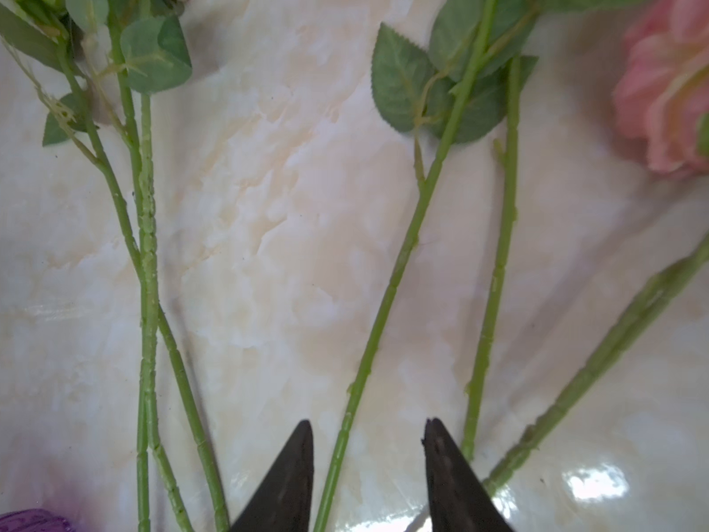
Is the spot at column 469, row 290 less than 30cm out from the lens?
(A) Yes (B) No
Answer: A
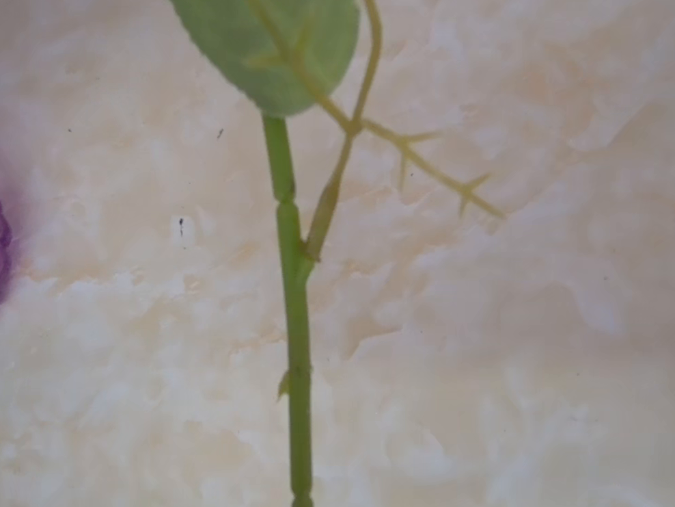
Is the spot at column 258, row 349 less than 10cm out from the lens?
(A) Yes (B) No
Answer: B
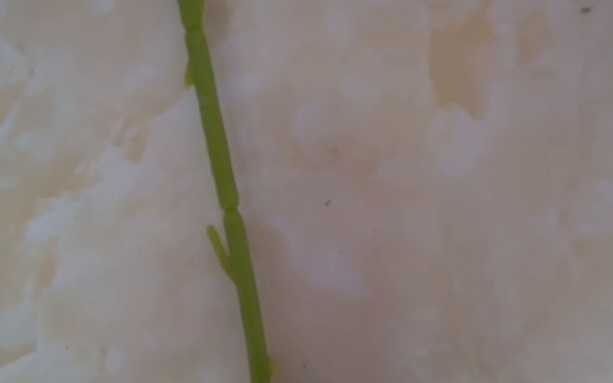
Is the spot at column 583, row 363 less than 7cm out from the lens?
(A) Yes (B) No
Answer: B
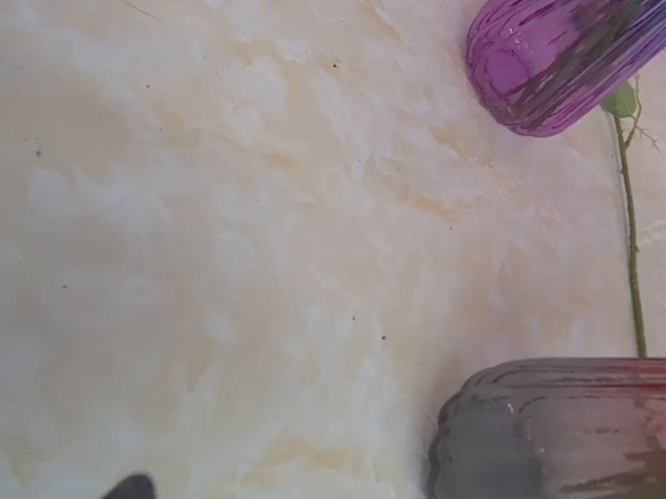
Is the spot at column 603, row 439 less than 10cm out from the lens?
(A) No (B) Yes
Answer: A
